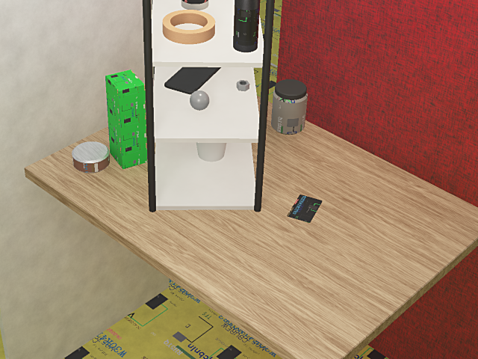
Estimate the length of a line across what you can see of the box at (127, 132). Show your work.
True size ≈ 22.2 cm
Edges: (124, 71), (130, 167)
Size in pixels = √((130 − 124)² + (167 − 71)²) = 96 px
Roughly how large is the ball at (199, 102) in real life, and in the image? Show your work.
True size ≈ 4.1 cm
Edges: (199, 90), (199, 110)
Size in pixels = 110 − 90 = 20 px
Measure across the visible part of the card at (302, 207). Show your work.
True size ≈ 5.3 cm
Edges: (294, 202), (315, 214)
Size in pixels = √((315 − 294)² + (214 − 202)²) = 24 px
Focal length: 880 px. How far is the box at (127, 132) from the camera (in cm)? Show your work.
Distance from the camera = focal length × true size / size in pixels = 880 × 22.2 / 96 = 203.5 cm
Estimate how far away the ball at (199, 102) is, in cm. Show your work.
Distance from the camera = focal length × true size / size in pixels = 880 × 4.1 / 20 = 180.4 cm
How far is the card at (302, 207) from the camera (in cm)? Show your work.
Distance from the camera = focal length × true size / size in pixels = 880 × 5.3 / 24 = 194.3 cm
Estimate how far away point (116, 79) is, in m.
1.94
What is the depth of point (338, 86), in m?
2.49
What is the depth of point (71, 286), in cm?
266.3
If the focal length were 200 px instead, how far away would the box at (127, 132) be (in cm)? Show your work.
Distance from the camera = focal length × true size / size in pixels = 200 × 22.2 / 96 = 46.2 cm
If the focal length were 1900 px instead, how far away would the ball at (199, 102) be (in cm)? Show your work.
Distance from the camera = focal length × true size / size in pixels = 1900 × 4.1 / 20 = 389.5 cm
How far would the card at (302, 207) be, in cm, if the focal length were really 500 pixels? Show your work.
Distance from the camera = focal length × true size / size in pixels = 500 × 5.3 / 24 = 110.4 cm
